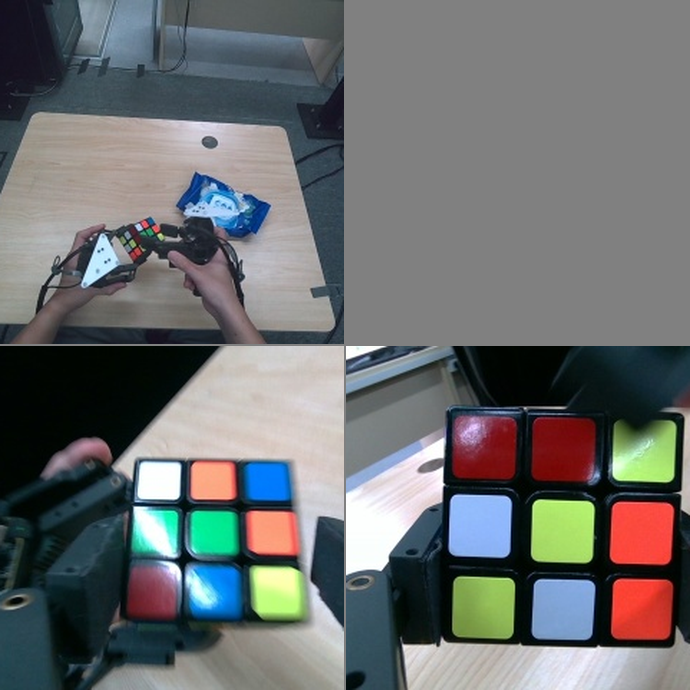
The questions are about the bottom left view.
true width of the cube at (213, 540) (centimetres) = 5
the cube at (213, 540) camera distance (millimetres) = 85
